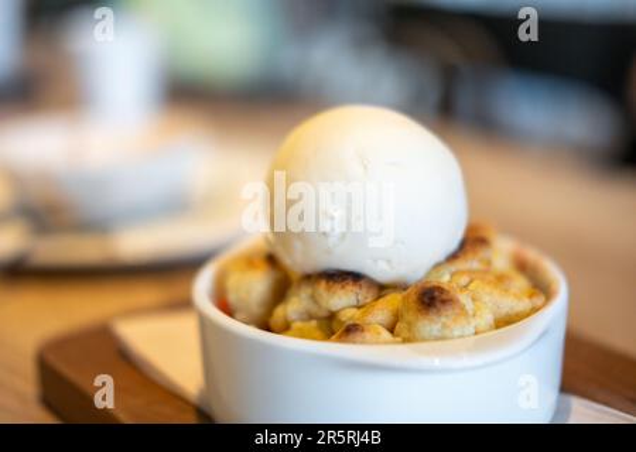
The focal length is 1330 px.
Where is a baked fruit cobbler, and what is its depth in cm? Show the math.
Position in the image: (386, 308)
Opposite edges: (219, 305), (539, 288)
Apparent size = √((539 − 219)² + (305 − 288)²) = 320 px
Physical size ≈ 9.5 cm
Depth = focal length × physical size ÷ apparent size = 1330 × 9.5 ÷ 320 = 39.5 cm
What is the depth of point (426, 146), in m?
0.410
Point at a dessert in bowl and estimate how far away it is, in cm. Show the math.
Position in the image: (380, 300)
Opposite edges: (197, 283), (564, 314)
Apparent size = √((564 − 197)² + (314 − 283)²) = 368 px
Physical size ≈ 10.9 cm
Depth = focal length × physical size ÷ apparent size = 1330 × 10.9 ÷ 368 = 39.4 cm
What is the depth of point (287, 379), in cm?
37.8
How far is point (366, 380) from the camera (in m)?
0.368
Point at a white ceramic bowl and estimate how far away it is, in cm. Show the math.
Position in the image: (383, 370)
Opposite edges: (205, 367), (558, 367)
Apparent size = 558 − 205 = 353 px
Physical size ≈ 9.9 cm
Depth = focal length × physical size ÷ apparent size = 1330 × 9.9 ÷ 353 = 37.3 cm
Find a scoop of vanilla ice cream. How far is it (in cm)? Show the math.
Position in the image: (385, 204)
Opposite edges: (267, 184), (467, 209)
Apparent size = √((467 − 267)² + (209 − 184)²) = 202 px
Physical size ≈ 6.1 cm
Depth = focal length × physical size ÷ apparent size = 1330 × 6.1 ÷ 202 = 40.2 cm
